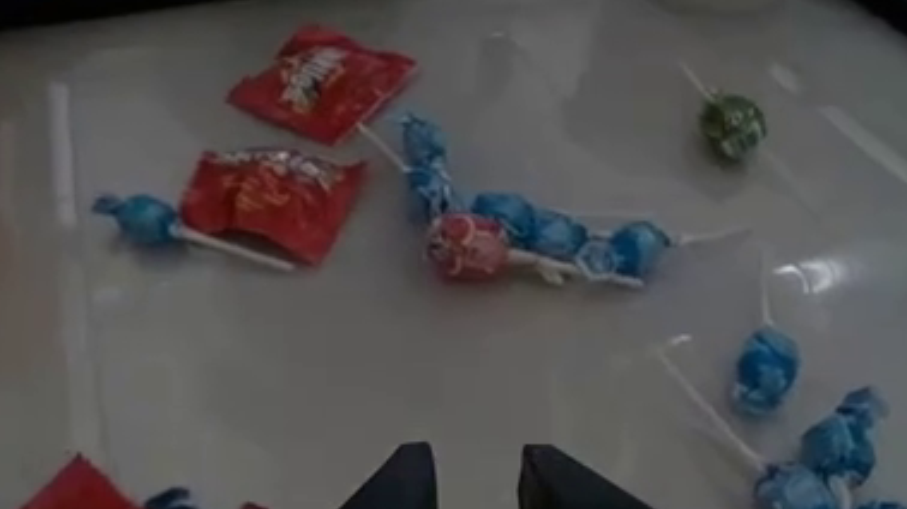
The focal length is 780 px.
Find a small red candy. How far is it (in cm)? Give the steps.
Pixel: (464, 241)
Opposite edges: (428, 246), (507, 246)
Span in pixels = 507 - 428 = 79 px
True span ≈ 3.1 cm
Depth = focal length · true span / span in pixels = 780 · 3.1 / 79 = 30.6 cm
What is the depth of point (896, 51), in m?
0.45
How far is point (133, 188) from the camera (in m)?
0.36
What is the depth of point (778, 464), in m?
0.26
